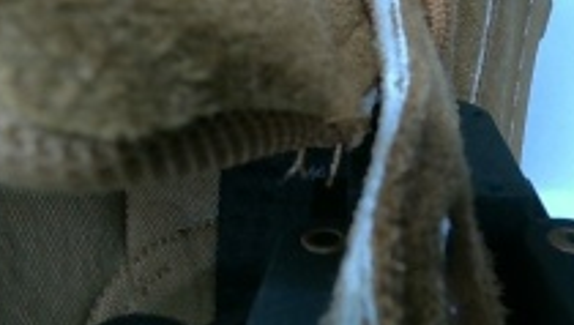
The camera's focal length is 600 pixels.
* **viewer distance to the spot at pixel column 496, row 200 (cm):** 7.8
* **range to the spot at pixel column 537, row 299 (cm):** 6.6
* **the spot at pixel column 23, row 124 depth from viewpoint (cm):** 5.4
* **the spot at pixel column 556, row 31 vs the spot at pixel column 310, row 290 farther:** spot at pixel column 556, row 31
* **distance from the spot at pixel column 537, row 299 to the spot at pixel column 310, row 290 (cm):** 2.6
